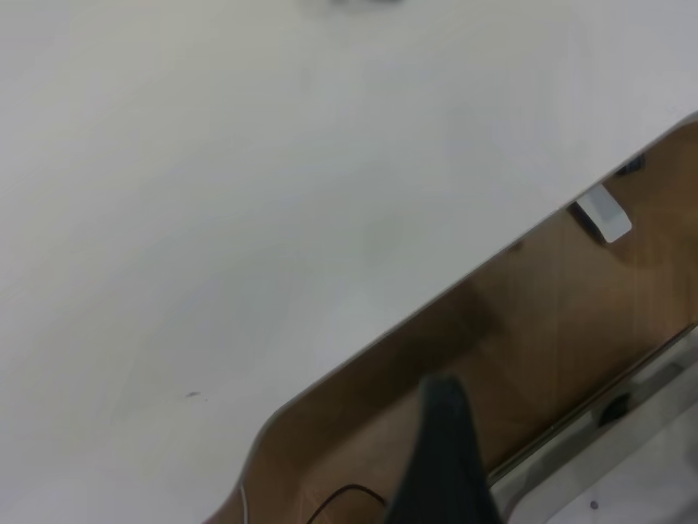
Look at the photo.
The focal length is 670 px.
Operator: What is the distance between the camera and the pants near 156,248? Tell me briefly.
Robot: I can't see the pants here.
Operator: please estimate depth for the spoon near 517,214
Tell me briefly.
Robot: There isn't a spoon in this view.
Operator: Along the viewing direction, how far away is the brown floor near 546,338? Tell me briefly.
Robot: 128 centimeters from the camera.
